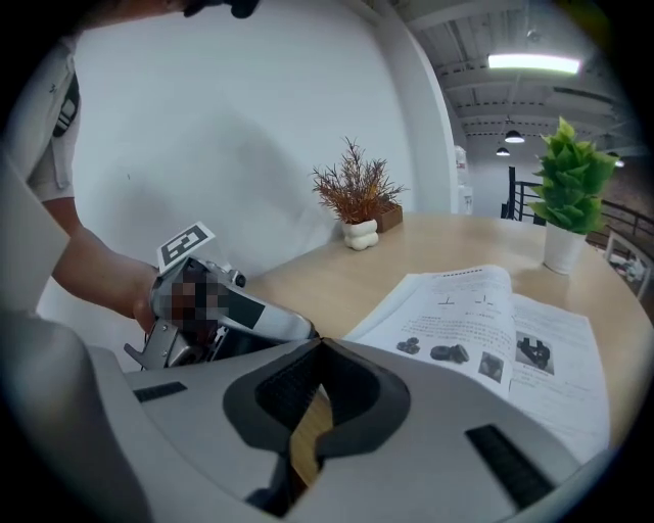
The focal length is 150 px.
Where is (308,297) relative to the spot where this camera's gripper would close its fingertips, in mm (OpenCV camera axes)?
(-25, 14, 195)

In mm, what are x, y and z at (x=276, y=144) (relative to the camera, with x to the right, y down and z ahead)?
(-152, -378, 406)

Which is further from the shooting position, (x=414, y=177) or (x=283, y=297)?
(x=414, y=177)

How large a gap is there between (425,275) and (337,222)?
1.431ft

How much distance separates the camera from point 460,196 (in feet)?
4.225

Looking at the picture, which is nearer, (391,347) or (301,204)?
(391,347)

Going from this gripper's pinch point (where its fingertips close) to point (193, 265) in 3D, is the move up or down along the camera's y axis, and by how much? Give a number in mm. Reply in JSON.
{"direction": "up", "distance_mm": 52}

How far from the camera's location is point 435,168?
3.052ft

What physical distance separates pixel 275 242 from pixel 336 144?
1.561 feet

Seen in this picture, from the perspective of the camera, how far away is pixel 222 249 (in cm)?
38.3

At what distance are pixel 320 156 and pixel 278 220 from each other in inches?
11.67

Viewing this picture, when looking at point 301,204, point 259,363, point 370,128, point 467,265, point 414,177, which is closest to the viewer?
point 259,363

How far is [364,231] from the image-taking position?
16.88 inches

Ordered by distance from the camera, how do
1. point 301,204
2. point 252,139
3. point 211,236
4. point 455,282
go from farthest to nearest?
point 301,204 → point 252,139 → point 455,282 → point 211,236

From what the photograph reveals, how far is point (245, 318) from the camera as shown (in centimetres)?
10.5

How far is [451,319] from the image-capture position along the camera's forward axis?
0.438 ft

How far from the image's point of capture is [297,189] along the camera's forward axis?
0.488m

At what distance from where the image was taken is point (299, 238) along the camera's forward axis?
0.534 m

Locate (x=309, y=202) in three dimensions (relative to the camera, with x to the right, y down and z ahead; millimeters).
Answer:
(-54, -218, 527)

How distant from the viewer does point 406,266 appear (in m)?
0.321

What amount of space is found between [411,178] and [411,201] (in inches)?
7.14

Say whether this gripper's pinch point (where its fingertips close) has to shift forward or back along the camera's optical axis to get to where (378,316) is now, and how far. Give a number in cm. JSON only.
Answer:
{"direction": "forward", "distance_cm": 10.6}

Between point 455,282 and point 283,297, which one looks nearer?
point 455,282

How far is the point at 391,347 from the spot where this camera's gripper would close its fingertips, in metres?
0.099

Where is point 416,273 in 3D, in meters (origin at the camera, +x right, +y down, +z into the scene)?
(0.187, 0.019, 0.286)

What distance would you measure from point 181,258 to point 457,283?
33.4cm

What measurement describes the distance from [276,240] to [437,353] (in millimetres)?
478
